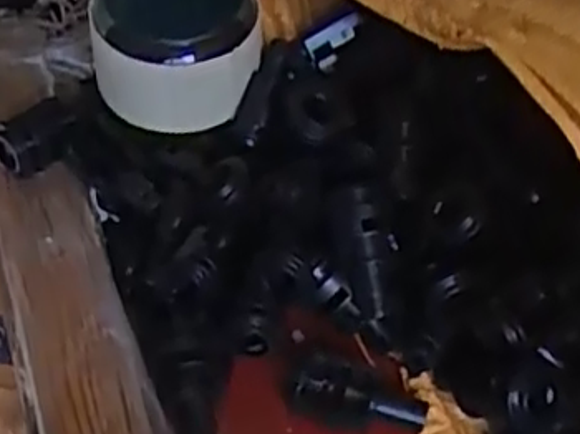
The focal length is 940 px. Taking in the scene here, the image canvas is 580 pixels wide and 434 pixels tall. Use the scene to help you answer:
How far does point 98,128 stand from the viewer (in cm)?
42.8

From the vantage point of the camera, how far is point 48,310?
1.261 feet

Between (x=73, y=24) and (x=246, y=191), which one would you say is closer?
(x=246, y=191)

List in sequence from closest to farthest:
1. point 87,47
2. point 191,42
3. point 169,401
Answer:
point 169,401
point 191,42
point 87,47

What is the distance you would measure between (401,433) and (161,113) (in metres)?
0.182

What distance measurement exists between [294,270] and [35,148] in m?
0.132

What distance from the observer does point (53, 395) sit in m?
0.362

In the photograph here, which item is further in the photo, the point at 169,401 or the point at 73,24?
the point at 73,24

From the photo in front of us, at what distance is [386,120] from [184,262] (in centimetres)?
11.2

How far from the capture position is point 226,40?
1.369 ft

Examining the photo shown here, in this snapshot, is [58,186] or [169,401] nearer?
[169,401]

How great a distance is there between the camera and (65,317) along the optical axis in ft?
1.249

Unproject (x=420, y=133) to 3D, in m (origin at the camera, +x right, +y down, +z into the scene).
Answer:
(0.056, -0.036, 0.410)

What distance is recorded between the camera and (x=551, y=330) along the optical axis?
373 millimetres

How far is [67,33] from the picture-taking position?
1.655 feet

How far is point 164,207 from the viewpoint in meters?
0.410

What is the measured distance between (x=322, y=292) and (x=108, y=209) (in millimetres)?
116

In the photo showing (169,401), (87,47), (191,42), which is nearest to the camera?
(169,401)

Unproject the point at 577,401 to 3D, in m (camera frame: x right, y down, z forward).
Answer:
(0.111, 0.072, 0.367)

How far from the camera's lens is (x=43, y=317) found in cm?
38.3

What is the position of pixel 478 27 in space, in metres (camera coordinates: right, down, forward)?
(0.067, -0.067, 0.340)

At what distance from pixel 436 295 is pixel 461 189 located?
4.3cm

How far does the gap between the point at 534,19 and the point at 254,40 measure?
133mm
